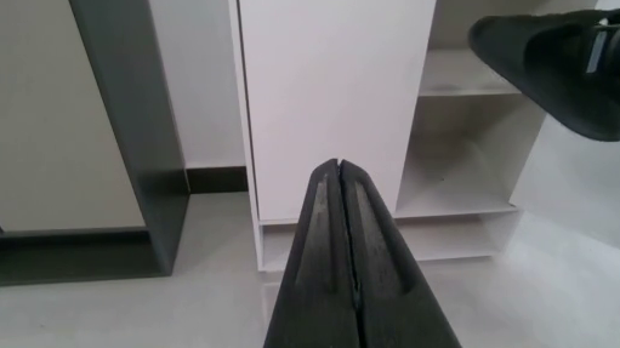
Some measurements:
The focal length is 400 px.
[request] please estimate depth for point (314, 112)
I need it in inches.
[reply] Approx. 22.0 in.
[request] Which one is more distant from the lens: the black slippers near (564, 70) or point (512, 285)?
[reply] Point (512, 285).
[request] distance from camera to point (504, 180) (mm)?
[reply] Approx. 724 mm.
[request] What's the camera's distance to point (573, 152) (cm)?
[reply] Approx. 59.0 cm.
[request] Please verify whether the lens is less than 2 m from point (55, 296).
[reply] Yes.
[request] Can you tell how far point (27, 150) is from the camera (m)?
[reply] Approx. 0.546 m.
